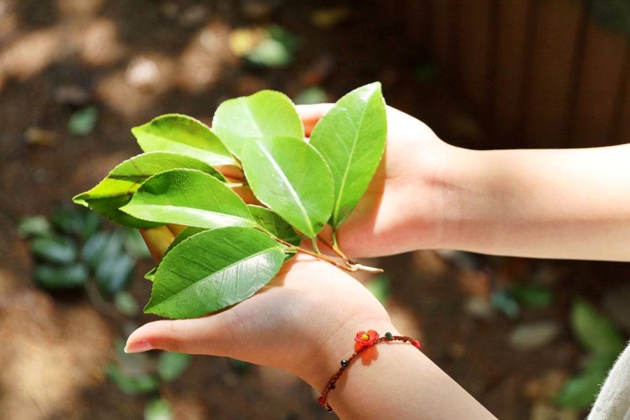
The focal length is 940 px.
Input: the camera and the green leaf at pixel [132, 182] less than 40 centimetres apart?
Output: no
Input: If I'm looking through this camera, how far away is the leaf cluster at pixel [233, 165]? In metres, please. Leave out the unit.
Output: 0.594
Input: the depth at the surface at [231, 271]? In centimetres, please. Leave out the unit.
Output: 52.5
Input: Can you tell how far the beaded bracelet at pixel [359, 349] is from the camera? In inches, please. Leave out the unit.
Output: 20.2
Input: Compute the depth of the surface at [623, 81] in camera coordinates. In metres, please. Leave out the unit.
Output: 0.711
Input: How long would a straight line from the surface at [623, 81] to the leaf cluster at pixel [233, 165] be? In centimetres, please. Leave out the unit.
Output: 31.6
